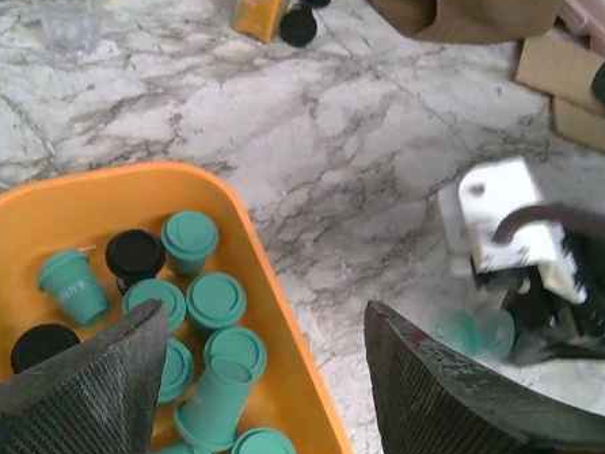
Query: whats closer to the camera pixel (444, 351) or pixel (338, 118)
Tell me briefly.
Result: Pixel (444, 351) and pixel (338, 118) differ in depth, and the closer of them is pixel (444, 351).
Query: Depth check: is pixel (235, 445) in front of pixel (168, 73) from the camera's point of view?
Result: Yes.
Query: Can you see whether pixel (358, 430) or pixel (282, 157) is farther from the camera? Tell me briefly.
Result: Seen from the camera, of pixel (358, 430) and pixel (282, 157) the further one is pixel (282, 157).
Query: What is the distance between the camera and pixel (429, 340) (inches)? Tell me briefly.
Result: The depth of pixel (429, 340) is 4.3 in.
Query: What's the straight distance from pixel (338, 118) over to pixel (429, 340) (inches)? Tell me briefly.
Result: Taking depth into account, pixel (338, 118) and pixel (429, 340) are 15.9 in apart.
